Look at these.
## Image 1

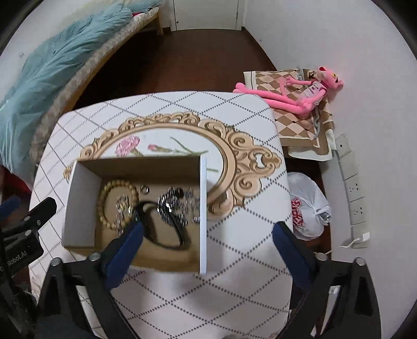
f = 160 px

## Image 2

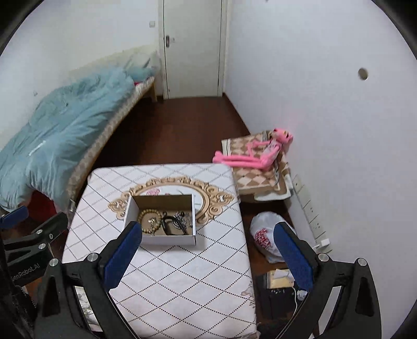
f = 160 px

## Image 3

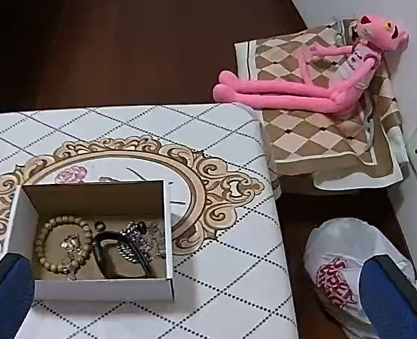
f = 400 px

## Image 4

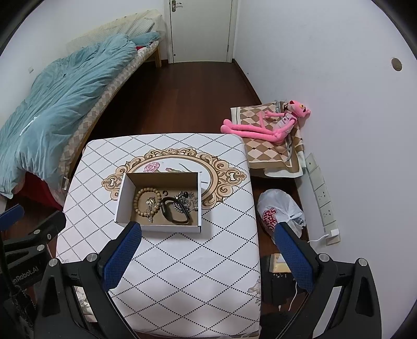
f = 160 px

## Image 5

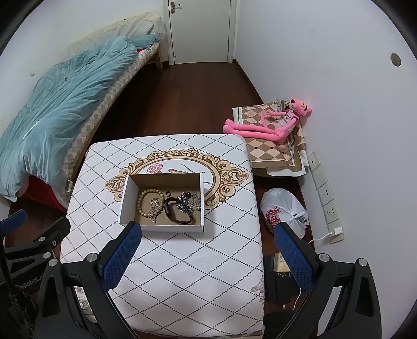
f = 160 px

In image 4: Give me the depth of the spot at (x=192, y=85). ~154.4 centimeters
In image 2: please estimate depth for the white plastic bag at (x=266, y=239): ~67.7 centimeters
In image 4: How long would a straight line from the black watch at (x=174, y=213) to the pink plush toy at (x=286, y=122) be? ~70.1 centimeters
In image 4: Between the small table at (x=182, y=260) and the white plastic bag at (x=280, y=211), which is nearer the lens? The small table
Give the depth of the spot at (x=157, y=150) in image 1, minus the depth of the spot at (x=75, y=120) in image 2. -41.1 centimeters
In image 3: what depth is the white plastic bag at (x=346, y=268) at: ~75.0 centimeters
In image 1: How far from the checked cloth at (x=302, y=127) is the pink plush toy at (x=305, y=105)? ~12.0 centimeters
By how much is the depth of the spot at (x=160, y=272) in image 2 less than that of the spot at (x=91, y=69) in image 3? 103.2 centimeters
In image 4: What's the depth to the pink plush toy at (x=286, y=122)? ~72.2 centimeters
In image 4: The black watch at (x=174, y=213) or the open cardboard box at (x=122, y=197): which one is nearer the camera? The open cardboard box
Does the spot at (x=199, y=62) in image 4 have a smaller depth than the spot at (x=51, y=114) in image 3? No
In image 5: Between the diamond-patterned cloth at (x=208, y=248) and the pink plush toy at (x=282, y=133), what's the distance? ~60.4 centimeters
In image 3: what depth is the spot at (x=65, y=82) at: ~132.8 centimeters
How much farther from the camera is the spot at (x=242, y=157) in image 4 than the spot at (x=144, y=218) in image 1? 26.6 centimeters
